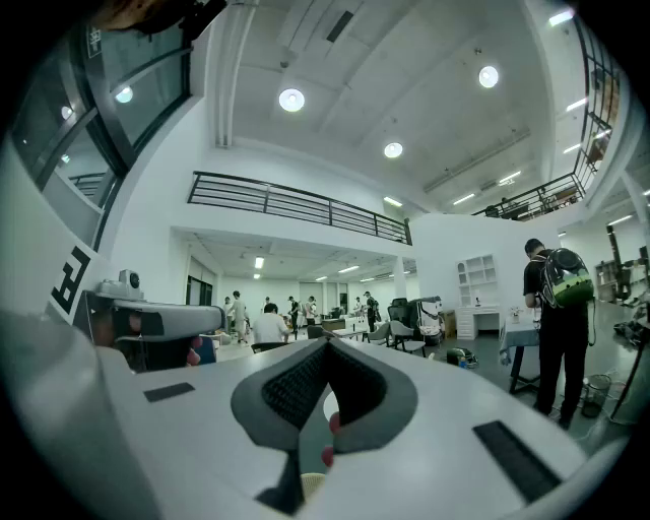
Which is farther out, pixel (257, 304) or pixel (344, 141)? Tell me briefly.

My answer is pixel (257, 304).

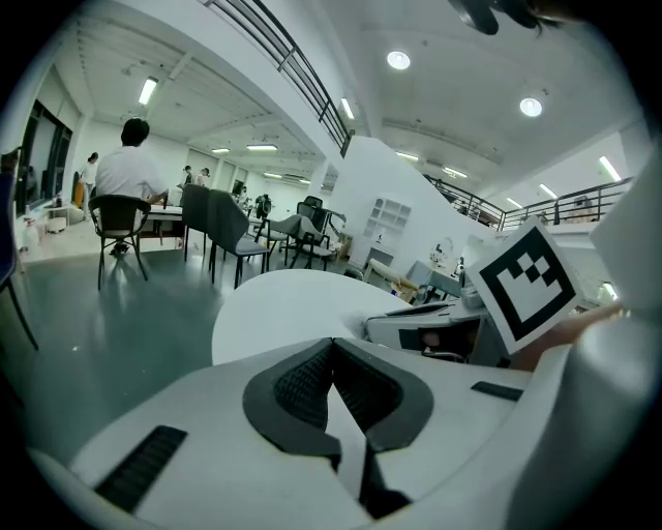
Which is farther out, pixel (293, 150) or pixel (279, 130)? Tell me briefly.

My answer is pixel (293, 150).

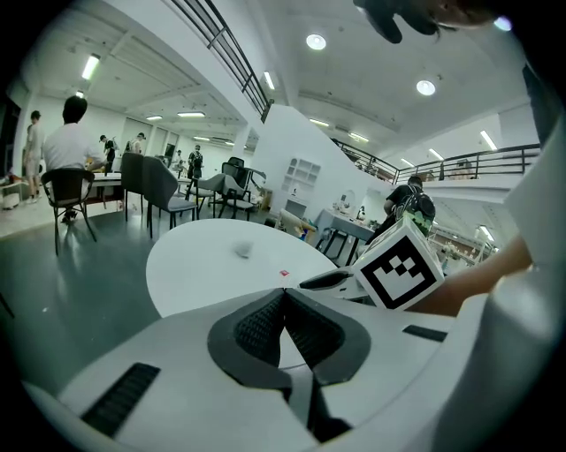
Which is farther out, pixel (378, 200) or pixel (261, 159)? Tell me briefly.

My answer is pixel (378, 200).

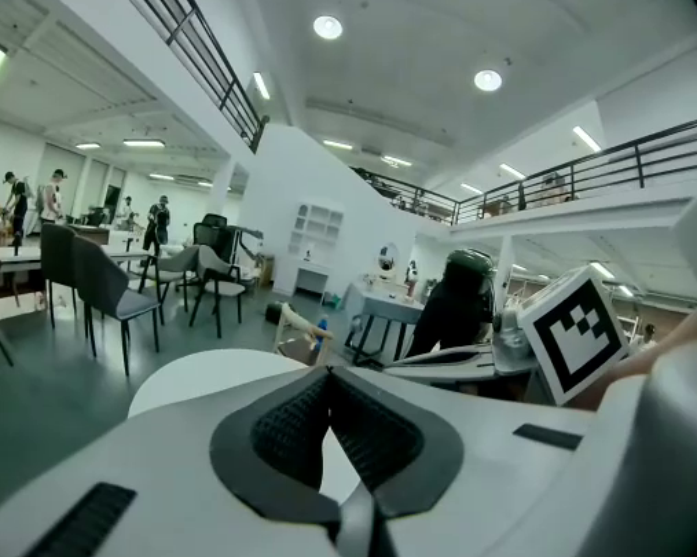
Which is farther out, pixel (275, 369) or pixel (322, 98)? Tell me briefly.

My answer is pixel (322, 98).

